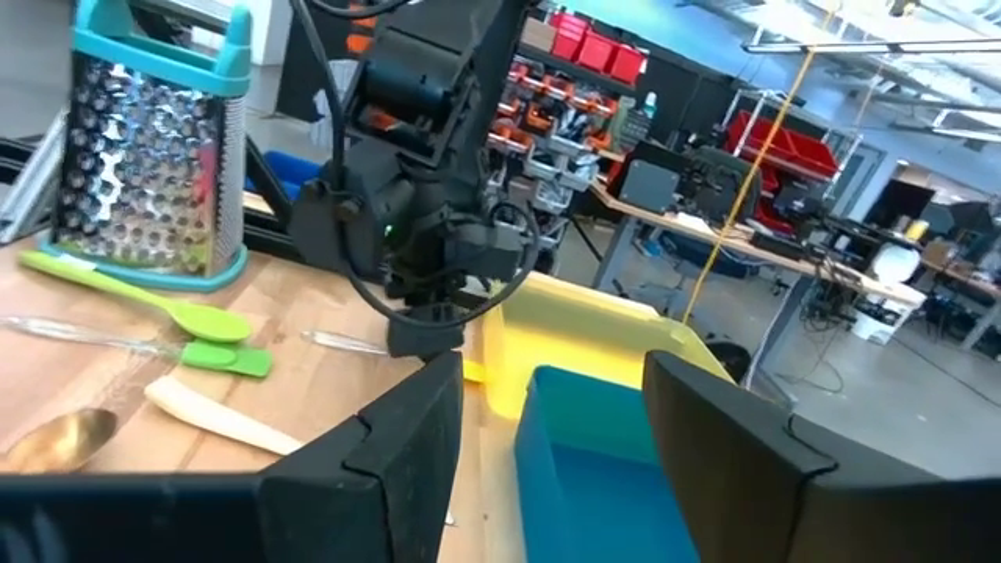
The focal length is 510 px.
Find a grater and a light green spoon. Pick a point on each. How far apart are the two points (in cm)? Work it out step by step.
Grater: pixel (147, 205), depth ≈ 42.7 cm
Light green spoon: pixel (216, 326), depth ≈ 40.5 cm
Difference in the image plane ≈ 12.4 cm
Depth difference = 42.7 - 40.5 = 2.2 cm
Straight-line distance = √(difference in the image plane² + depth difference²) = √(12.4² + 2.2²) = 12.6 cm
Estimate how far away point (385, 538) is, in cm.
6.0
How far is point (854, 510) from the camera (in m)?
0.051
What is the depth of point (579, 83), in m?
2.043
